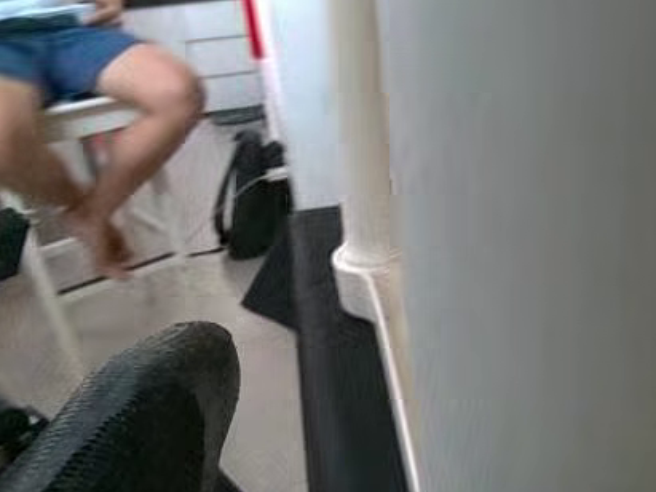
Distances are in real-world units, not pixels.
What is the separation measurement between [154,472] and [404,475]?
0.243m

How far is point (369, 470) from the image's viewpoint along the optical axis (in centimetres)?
29.9

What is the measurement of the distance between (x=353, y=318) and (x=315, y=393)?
0.241 ft

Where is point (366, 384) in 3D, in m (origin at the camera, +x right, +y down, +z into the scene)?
(0.022, 0.077, 0.356)

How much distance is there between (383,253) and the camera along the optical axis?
40.0 cm

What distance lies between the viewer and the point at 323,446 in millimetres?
318

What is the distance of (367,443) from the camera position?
0.315 meters

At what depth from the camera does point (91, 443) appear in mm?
67

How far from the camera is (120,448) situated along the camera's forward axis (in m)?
0.068

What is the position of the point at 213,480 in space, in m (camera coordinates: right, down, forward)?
(-0.014, 0.030, 0.082)

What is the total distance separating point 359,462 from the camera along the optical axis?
0.304 meters

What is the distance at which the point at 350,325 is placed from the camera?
41.1 centimetres

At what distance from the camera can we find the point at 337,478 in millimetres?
296

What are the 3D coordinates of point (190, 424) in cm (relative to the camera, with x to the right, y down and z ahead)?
(-1.7, 2.2, 8.0)
